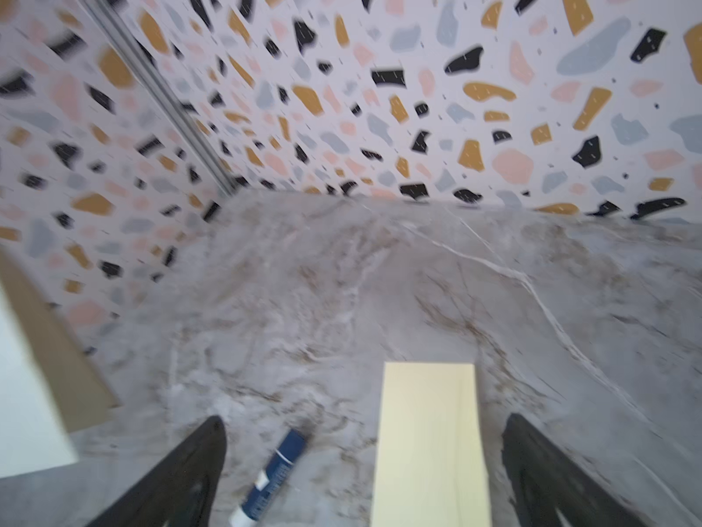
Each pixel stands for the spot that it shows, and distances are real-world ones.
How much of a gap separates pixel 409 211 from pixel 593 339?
1.055ft

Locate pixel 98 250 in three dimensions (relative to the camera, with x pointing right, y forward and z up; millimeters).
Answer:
(-519, 638, 26)

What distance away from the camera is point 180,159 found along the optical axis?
2.418 ft

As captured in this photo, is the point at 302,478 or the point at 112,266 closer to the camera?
the point at 302,478

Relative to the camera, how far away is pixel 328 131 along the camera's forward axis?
555 mm

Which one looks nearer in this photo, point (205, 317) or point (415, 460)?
point (415, 460)

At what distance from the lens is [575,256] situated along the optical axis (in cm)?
38.0

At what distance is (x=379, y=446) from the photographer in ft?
1.079

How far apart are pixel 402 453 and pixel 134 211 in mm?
711

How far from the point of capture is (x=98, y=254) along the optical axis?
25.13 inches

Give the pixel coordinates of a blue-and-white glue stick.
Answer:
[271,474]

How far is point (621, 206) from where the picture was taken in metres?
0.401

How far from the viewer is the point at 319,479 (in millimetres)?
331

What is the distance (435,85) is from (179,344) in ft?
1.858

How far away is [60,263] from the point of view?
1.955 ft

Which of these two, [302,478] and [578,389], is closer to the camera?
[578,389]

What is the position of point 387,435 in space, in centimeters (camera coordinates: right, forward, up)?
(4.2, 33.3, -18.1)

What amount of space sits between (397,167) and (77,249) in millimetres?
644
